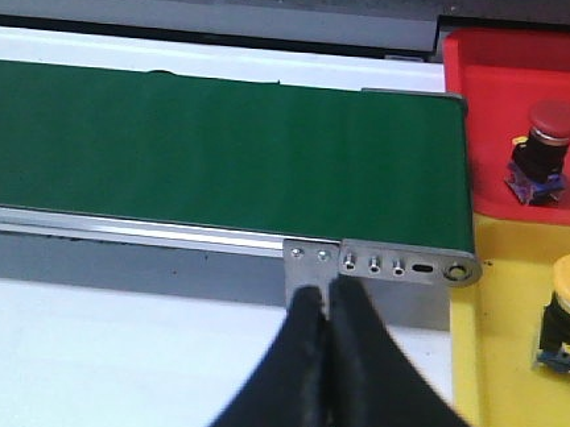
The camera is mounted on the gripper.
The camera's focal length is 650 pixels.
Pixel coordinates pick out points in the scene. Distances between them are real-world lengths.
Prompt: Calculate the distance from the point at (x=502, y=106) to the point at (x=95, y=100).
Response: 34.5 cm.

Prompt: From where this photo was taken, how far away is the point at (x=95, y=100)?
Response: 47.3 cm.

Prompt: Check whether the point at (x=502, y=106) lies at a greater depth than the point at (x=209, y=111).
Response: Yes.

